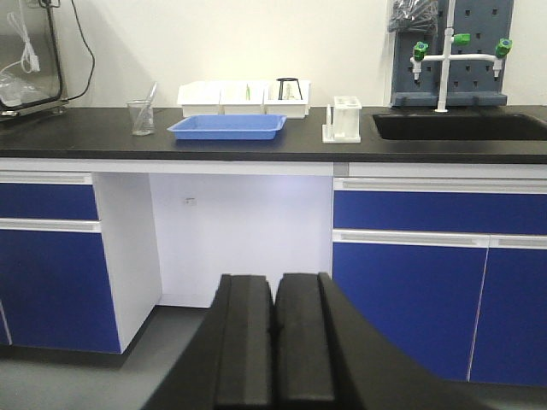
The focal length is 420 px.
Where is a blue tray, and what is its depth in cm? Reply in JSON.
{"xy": [183, 131], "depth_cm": 119.6}
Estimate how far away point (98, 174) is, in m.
1.22
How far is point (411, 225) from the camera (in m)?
1.10
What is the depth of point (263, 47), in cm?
170.3
